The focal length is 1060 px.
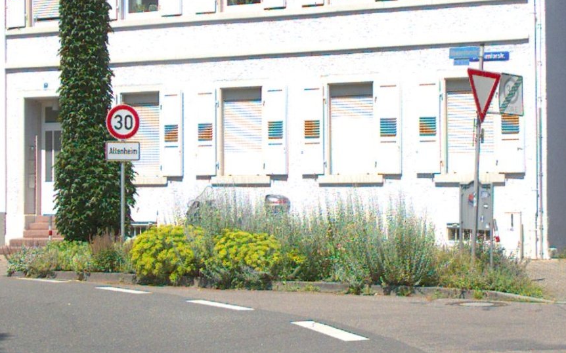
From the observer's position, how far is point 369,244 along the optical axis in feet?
49.9

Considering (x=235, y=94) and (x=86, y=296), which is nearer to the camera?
(x=86, y=296)

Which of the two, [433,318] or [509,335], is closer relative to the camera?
[509,335]

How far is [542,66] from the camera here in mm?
21337

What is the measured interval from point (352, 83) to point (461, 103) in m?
2.38

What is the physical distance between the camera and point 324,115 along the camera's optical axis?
2300 centimetres

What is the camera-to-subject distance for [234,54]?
23.8 m

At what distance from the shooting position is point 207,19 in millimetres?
23993

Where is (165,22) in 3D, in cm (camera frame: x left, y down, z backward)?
(270, -338, -2437)

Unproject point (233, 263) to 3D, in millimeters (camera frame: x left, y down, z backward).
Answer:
(746, 1247, -15960)

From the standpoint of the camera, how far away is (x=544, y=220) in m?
21.3

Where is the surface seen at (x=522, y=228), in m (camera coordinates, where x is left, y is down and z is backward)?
(-4.76, 0.98, -21.16)

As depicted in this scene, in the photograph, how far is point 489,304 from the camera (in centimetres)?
1351

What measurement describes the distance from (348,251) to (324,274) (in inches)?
21.6

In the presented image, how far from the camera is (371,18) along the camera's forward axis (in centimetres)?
2262

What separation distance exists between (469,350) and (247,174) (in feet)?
49.4

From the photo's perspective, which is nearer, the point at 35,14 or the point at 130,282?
the point at 130,282

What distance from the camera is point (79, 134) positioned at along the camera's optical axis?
19.3 meters

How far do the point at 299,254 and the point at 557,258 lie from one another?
7783 mm

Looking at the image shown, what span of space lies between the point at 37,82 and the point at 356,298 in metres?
13.8

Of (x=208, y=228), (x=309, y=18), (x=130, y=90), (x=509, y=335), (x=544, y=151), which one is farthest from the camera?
(x=130, y=90)

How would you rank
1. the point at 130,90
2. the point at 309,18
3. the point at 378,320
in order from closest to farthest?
1. the point at 378,320
2. the point at 309,18
3. the point at 130,90

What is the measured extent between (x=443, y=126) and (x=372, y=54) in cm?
214
